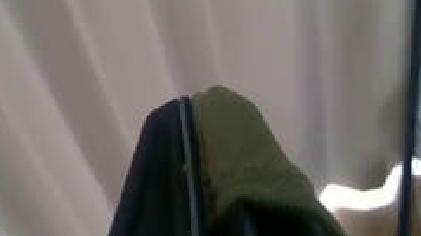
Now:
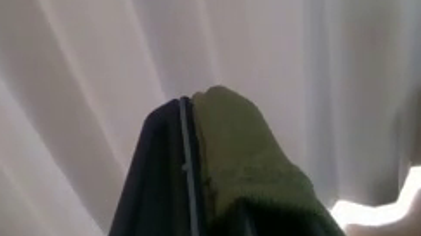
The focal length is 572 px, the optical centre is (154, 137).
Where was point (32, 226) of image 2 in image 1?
[40, 187]
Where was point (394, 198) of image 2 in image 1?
[380, 184]
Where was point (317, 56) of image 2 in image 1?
[308, 41]
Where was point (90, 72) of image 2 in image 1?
[100, 43]
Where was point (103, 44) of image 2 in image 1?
[112, 17]
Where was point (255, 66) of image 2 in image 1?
[250, 48]
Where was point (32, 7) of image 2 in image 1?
out of view
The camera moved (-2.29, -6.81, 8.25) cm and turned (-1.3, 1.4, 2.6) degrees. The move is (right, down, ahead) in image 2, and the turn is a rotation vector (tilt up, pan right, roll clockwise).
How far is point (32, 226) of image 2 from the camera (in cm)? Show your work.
Match in image 1: (40, 187)
Lens distortion: small
Without the rotation = (40, 187) rotated by (1.3, -1.4, -2.6) degrees = (28, 180)
Disparity in y = 180 - 226 = -46 px
Pixels from centre = 180 - 137 = 43 px
Depth = (focal length × move down - pixels from centre × move ahead) / disparity = (572 × (-6.81) - 43 × 8.25) / (-46) = (-3895.32 - 354.75) / (-46) = -4250.07 / (-46) = 92.4 cm
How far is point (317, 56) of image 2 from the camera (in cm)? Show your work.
Match in image 1: (308, 41)
Lens distortion: small
Without the rotation = (308, 41) rotated by (1.3, -1.4, -2.6) degrees = (289, 22)
Disparity in y = 22 - 56 = -34 px
Pixels from centre = 22 - 137 = -115 px
Depth = (focal length × move down - pixels from centre × move ahead) / disparity = (572 × (-6.81) - (-115) × 8.25) / (-34) = (-3895.32 - (-948.75)) / (-34) = -2946.57 / (-34) = 86.7 cm
